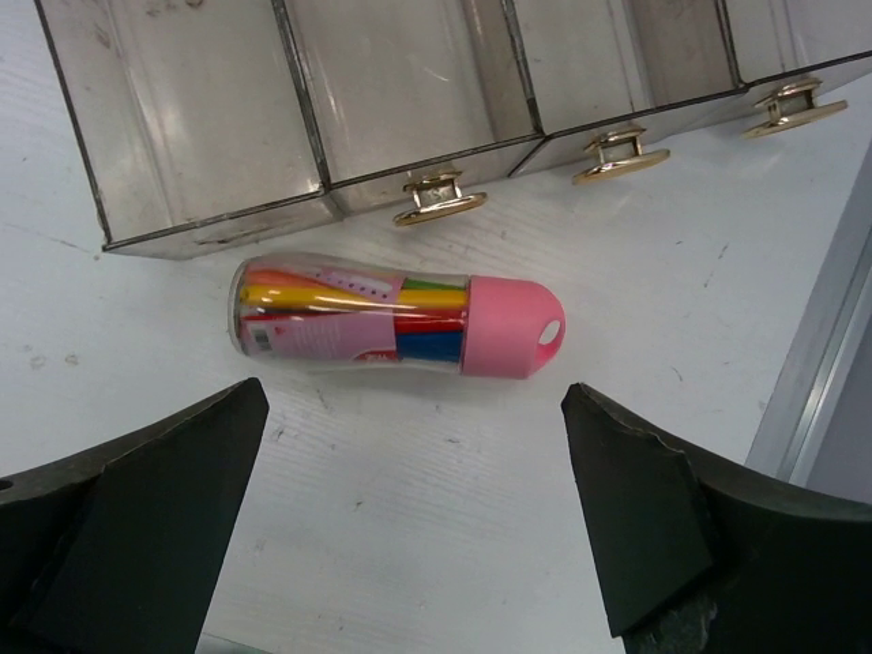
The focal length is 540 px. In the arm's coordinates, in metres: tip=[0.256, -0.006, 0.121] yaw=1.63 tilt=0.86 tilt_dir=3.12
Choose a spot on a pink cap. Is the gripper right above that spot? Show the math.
Pink cap: pixel (507, 327)
Where the gripper would land: (406, 371)
Error right in the image ≈ 0.039 m
Error up in the image ≈ 0.018 m
Image right, in the arm's axes = (cos(yaw), sin(yaw)) = (cos(1.63), sin(1.63)) = (-0.059, 0.998)
Image up, in the arm's axes = (-sin(yaw), cos(yaw)) = (-0.998, -0.059)
Move = error right × image right + error up × image up = 0.039 × (-0.059, 0.998) + 0.018 × (-0.998, -0.059) = (-0.020, 0.038) m
Goal = tip + move = (0.256, -0.006) + (-0.020, 0.038) = (0.236, 0.032) m
Distance to move = √((-0.020)² + 0.038²) = 0.043 m
Lined up (within 0.02 m)? 0.043 ≥ 0.02, so no
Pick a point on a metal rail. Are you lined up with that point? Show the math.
Metal rail: pixel (818, 341)
Where the gripper would land: (406, 371)
Error right in the image ≈ 0.219 m
Error up in the image ≈ 0.012 m
Image right, in the arm's axes = (cos(yaw), sin(yaw)) = (cos(1.63), sin(1.63)) = (-0.059, 0.998)
Image up, in the arm's axes = (-sin(yaw), cos(yaw)) = (-0.998, -0.059)
Move = error right × image right + error up × image up = 0.219 × (-0.059, 0.998) + 0.012 × (-0.998, -0.059) = (-0.025, 0.218) m
Goal = tip + move = (0.256, -0.006) + (-0.025, 0.218) = (0.231, 0.212) m
Distance to move = √((-0.025)² + 0.218²) = 0.219 m
Lined up (within 0.02 m)? 0.219 ≥ 0.02, so no
